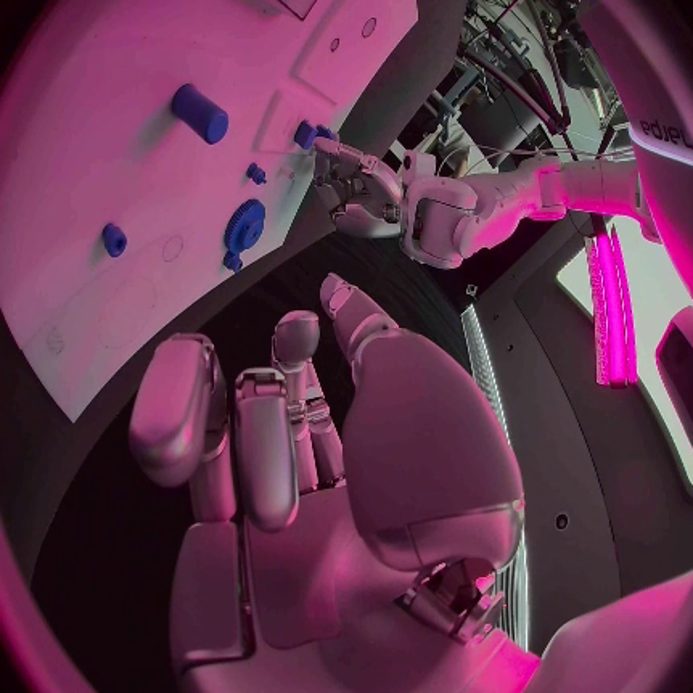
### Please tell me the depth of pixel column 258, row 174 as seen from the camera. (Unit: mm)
187 mm

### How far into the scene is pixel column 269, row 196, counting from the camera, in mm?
257 mm

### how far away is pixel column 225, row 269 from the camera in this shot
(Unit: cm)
27.2 cm

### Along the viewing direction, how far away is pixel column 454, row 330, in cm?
232.9 cm

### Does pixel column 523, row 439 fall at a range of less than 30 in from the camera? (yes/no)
no

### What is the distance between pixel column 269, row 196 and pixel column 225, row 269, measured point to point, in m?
0.100 m

